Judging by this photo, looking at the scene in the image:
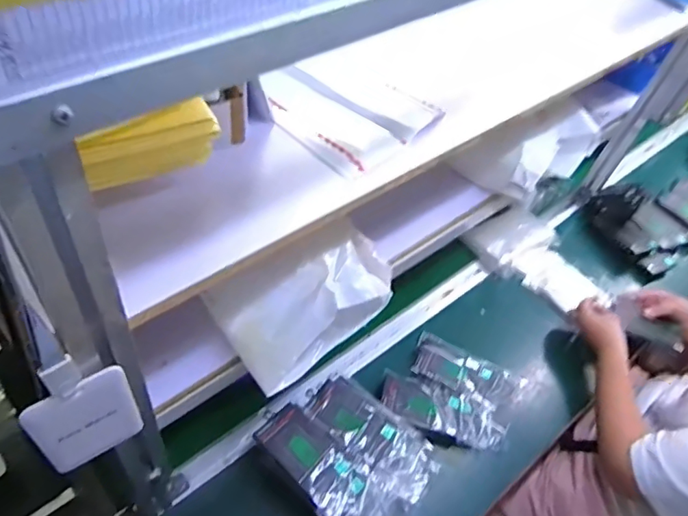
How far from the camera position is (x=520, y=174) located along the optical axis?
33.99 inches

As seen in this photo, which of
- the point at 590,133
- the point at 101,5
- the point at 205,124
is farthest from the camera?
the point at 590,133

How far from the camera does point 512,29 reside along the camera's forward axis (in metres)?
0.852

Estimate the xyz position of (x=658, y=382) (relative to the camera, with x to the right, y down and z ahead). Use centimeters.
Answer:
(60.2, 24.1, 107.5)

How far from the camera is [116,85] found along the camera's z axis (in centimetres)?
21.4

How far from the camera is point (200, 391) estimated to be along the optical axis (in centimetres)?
66.7

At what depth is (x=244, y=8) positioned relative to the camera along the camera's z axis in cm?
23.9

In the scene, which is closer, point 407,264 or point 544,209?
point 407,264

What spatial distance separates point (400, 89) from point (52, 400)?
0.513 metres

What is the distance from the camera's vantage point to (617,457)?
88.6 cm

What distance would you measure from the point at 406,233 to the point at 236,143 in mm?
389

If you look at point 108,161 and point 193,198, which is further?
point 193,198

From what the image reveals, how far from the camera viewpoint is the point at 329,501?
0.732 meters

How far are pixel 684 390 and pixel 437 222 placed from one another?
0.540 m

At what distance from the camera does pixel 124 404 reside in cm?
38.6

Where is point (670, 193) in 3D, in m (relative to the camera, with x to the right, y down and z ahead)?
(0.790, -0.157, 1.360)

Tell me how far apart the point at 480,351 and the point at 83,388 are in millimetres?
785

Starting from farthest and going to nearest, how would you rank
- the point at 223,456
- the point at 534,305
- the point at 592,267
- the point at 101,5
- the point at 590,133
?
the point at 592,267 > the point at 534,305 > the point at 590,133 > the point at 223,456 > the point at 101,5

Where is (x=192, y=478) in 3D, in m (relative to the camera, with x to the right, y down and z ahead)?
(-0.228, 0.329, 0.779)

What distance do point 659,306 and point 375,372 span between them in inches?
21.82

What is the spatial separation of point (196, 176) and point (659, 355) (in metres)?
1.454

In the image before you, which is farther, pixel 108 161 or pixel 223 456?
pixel 223 456

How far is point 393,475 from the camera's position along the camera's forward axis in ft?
2.563
